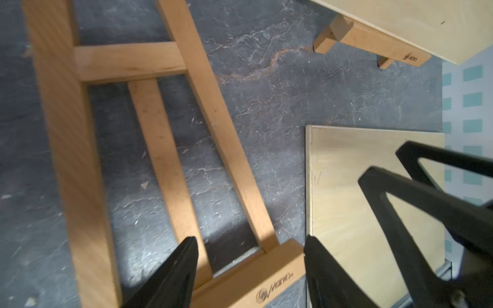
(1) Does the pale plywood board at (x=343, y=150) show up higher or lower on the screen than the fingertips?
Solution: higher
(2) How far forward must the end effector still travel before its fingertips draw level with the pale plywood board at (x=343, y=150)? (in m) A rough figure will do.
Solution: roughly 0.15 meters
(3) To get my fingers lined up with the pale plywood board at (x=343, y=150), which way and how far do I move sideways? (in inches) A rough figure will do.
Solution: 5 inches to the right
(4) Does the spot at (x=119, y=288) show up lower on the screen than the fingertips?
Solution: yes
